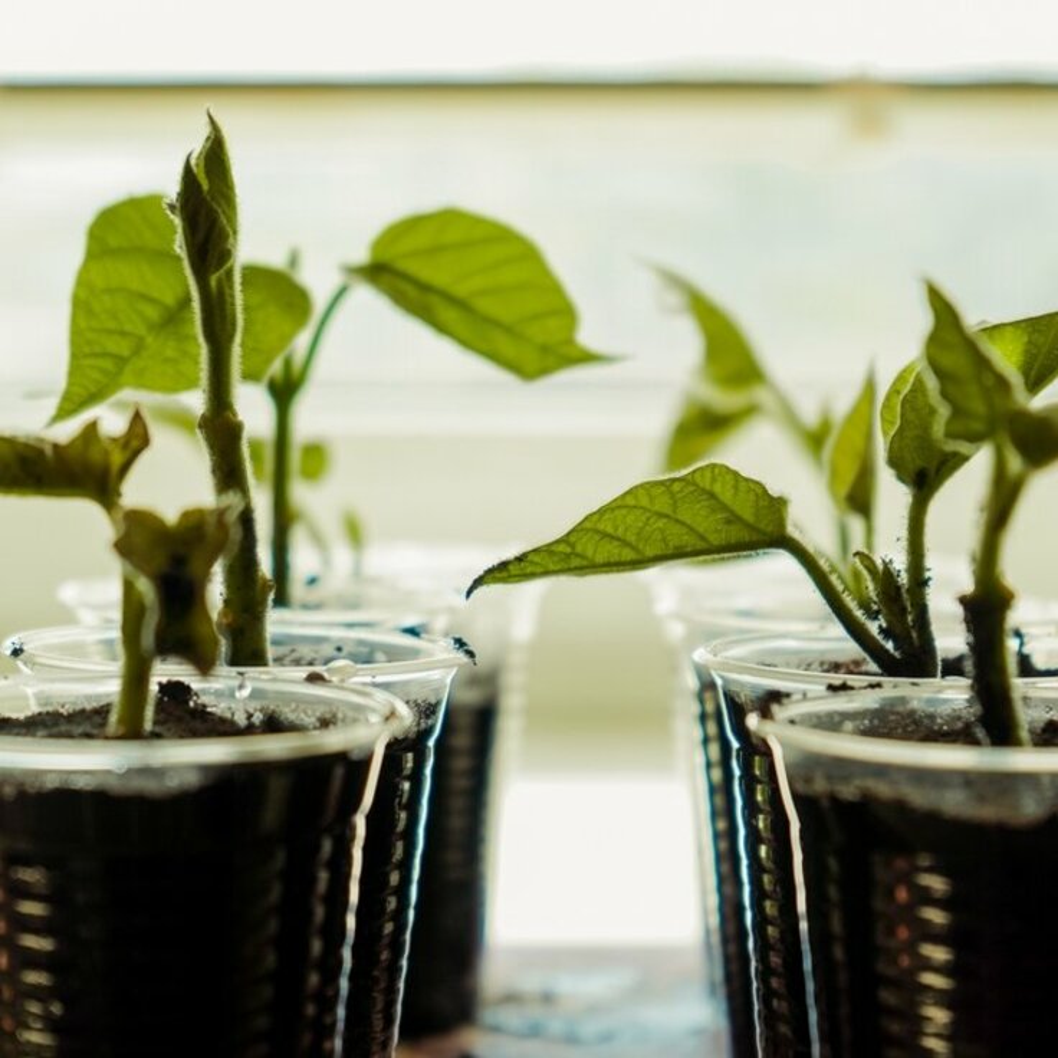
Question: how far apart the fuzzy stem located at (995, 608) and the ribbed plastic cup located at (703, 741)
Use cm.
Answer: Roughly 11.9 cm in a straight line.

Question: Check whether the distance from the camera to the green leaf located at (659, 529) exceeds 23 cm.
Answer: yes

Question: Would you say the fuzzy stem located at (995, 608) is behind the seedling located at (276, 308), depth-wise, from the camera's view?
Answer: no

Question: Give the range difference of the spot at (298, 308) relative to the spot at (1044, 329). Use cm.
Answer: Close to 5.9 cm.

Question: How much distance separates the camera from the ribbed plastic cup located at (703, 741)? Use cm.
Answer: It's about 40.5 cm away.

